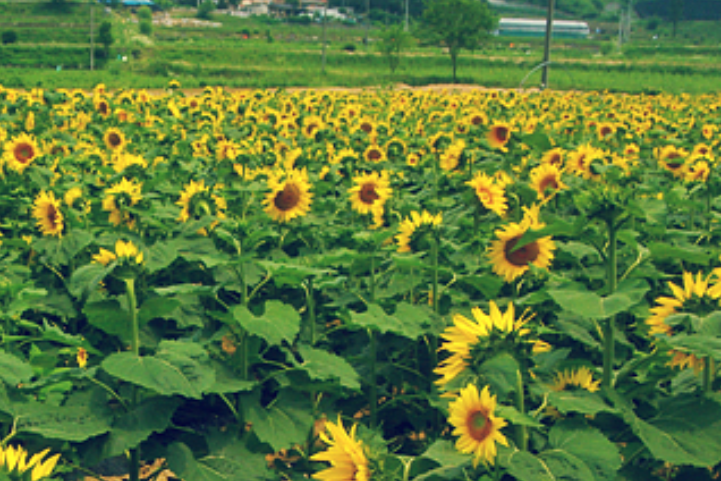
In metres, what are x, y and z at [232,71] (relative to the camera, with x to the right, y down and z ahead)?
(-7.99, -10.23, 57.03)

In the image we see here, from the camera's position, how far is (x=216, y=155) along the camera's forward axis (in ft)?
32.0

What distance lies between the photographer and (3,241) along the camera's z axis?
5.57 m

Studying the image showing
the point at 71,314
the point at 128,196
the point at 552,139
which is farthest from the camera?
the point at 552,139

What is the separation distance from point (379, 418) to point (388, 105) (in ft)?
49.3

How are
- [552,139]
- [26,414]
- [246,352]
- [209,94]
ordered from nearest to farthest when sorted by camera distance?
1. [26,414]
2. [246,352]
3. [552,139]
4. [209,94]

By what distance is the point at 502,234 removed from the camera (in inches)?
210

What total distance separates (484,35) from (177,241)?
64.2m

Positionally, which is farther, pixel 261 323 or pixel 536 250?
pixel 536 250

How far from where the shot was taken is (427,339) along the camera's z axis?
5.03 metres

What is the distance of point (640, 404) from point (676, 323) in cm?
51

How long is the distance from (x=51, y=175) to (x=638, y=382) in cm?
492

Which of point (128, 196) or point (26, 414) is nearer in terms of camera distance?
point (26, 414)

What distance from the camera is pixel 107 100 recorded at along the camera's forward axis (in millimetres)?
14422

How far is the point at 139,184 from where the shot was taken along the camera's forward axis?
6.61 m

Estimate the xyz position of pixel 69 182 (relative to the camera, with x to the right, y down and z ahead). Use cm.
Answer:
(-232, -47, 715)

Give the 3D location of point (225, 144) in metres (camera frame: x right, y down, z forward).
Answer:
(-1.40, -0.98, 9.46)

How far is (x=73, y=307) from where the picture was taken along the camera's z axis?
4815 millimetres

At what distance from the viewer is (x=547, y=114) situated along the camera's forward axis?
17.3m

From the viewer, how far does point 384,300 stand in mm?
4946

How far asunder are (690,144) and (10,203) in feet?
33.3

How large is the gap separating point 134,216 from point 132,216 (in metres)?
0.02

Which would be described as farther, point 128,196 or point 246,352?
point 128,196
